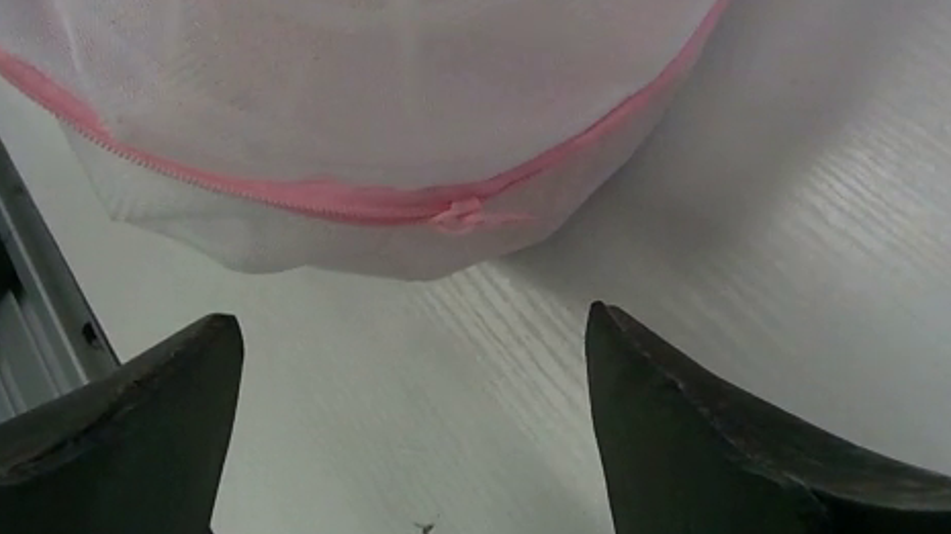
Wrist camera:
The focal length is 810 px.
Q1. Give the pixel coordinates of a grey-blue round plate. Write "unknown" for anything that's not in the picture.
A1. unknown

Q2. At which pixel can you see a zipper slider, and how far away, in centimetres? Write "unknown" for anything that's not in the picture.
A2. column 457, row 215, 15.7 centimeters

